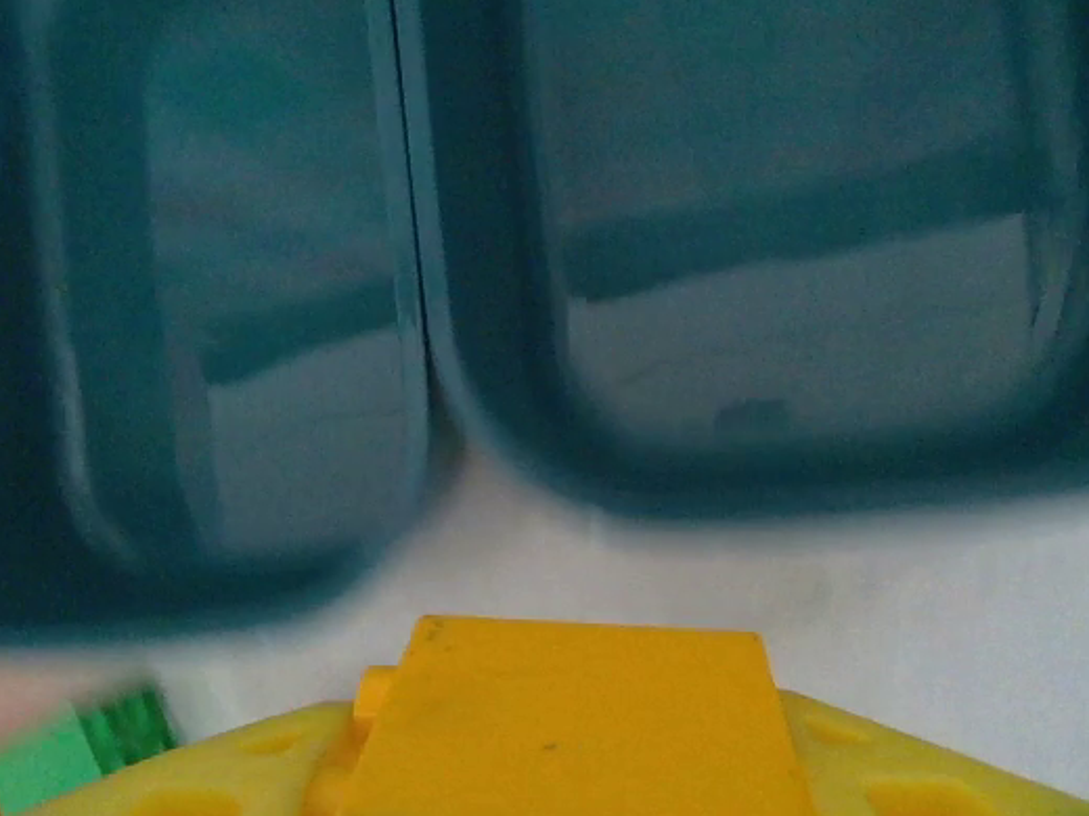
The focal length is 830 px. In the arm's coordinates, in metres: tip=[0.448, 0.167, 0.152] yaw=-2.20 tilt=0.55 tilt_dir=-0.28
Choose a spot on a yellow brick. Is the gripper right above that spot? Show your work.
Yellow brick: pixel (576, 766)
Spot straight below the gripper: (547, 743)
Error right in the picture ~ 0.008 m
Error up in the picture ~ 0.007 m (as if seen from straight overhead; perspective puts the point's pixel below the landing spot)
Picture right, in the arm's axes = (cos(yaw), sin(yaw)) = (cos(-2.20), sin(-2.20)) = (-0.589, -0.808)
Picture up, in the arm's axes = (-sin(yaw), cos(yaw)) = (0.808, -0.589)
Move = error right * picture right + error up * picture up = 0.008 * (-0.589, -0.808) + 0.007 * (0.808, -0.589) = (0.001, -0.011) m
Target = tip + move = (0.448, 0.167) + (0.001, -0.011) = (0.449, 0.156) m
Distance to move = sqrt(0.001**2 + (-0.011)**2) = 0.011 m
Lined up (within 0.02 m)? 0.011 < 0.02, so yes
